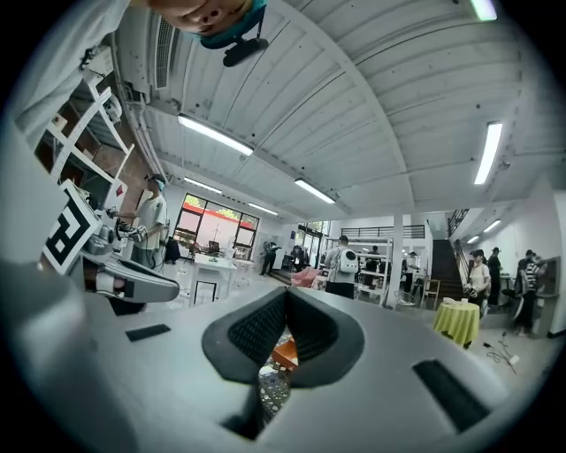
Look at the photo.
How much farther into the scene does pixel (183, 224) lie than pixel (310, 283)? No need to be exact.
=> 1.1 m
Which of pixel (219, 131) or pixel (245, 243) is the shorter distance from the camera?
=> Pixel (219, 131)
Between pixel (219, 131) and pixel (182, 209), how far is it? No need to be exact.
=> 4.3 m
